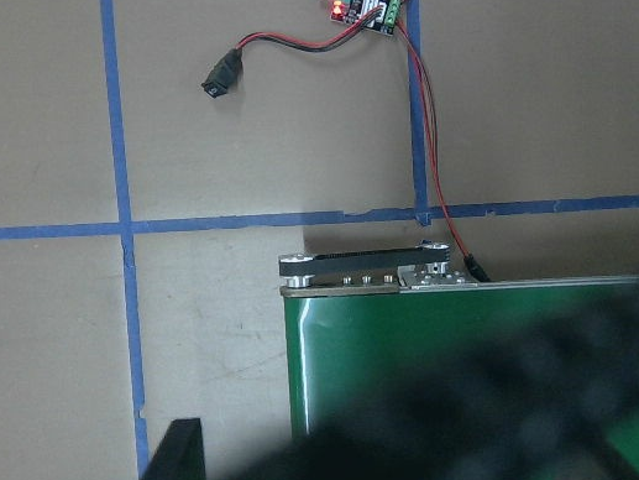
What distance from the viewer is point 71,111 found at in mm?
464

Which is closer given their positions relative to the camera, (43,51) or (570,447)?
(570,447)

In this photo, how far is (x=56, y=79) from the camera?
0.462 meters

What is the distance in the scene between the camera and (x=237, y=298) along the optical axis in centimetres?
47.1

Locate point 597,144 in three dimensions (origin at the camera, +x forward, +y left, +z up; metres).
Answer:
(0.443, -0.218, 0.075)

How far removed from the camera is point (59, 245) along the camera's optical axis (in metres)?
0.475

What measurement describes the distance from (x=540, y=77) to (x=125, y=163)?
1.104 feet

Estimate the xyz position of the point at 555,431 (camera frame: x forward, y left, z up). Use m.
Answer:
(0.148, -0.061, -0.049)

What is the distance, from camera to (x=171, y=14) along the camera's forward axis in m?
0.451

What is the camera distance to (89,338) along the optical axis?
1.581 feet

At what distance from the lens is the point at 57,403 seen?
48.9 centimetres

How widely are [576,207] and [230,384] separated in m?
0.313

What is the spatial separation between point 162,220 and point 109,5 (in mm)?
176

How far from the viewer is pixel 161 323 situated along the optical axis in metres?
0.477

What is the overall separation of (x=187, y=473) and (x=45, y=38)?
1.426ft

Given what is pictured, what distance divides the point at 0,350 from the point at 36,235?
0.103 metres

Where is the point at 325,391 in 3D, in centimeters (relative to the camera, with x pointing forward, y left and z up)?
(40.4, -0.4, -10.6)

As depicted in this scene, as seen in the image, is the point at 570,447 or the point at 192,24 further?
the point at 192,24

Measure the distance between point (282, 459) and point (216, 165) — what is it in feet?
1.050

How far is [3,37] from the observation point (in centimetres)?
46.1
